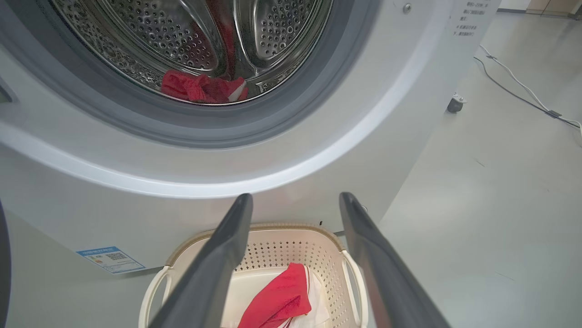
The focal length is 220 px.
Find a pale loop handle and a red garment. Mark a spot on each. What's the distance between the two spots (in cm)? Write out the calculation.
Pale loop handle: at (146, 308), depth ≈ 26.4 cm
Red garment: at (193, 88), depth ≈ 28.1 cm
Offset in the image plane ≈ 27.8 cm
Depth offset = 28.1 − 26.4 = 1.7 cm
Straight-line distance = √(offset in the image plane² + depth offset²) = √(27.8² + 1.7²) = 27.9 cm
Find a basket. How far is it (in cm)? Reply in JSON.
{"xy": [282, 244], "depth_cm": 37.5}
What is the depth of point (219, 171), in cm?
29.1
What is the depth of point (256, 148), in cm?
27.7
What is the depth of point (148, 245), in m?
0.35
